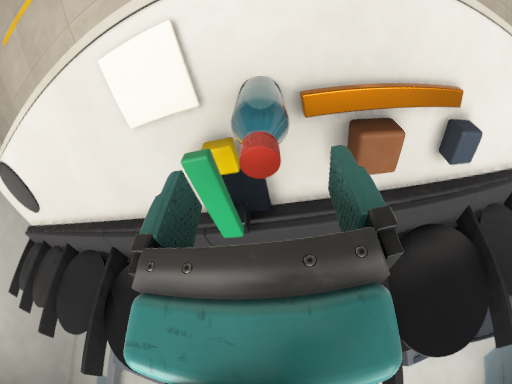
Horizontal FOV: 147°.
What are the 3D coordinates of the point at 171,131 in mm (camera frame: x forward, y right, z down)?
(283, -132, -95)

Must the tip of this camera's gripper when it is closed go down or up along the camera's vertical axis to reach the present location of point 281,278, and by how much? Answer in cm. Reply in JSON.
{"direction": "down", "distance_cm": 3.5}

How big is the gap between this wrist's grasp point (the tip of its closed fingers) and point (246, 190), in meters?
0.217

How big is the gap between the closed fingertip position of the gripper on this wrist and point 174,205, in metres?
0.056

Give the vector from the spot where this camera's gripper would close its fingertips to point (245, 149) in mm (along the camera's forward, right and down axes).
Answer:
(2, -9, -20)

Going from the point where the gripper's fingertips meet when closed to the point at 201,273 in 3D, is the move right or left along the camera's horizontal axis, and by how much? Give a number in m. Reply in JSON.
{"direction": "left", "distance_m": 0.021}

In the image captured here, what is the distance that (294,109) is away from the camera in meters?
0.257

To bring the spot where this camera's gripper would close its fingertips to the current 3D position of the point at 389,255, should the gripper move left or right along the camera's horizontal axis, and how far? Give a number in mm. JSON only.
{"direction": "right", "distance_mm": 48}

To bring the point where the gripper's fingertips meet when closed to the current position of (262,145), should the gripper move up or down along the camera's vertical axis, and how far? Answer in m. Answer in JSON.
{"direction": "up", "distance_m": 0.023}

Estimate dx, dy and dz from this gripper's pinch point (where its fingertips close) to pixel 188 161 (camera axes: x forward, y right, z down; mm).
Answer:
(75, -75, -25)

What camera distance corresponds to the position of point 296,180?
1.164 ft

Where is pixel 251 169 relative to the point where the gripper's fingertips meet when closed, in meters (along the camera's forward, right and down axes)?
(0.013, -0.005, -0.008)

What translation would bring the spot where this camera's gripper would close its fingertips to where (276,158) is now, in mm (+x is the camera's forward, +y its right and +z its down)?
(5, 13, -15)

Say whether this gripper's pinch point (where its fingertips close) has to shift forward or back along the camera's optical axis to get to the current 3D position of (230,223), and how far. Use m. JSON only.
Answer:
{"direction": "forward", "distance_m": 0.154}

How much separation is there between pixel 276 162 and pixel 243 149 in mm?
25

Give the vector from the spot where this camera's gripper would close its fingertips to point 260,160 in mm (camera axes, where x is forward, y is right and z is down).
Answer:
(7, 2, -14)

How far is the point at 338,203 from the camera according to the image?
0.112 m

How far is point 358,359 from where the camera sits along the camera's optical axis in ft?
0.112

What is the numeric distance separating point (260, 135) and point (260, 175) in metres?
0.030

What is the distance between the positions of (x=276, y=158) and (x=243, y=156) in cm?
2.3
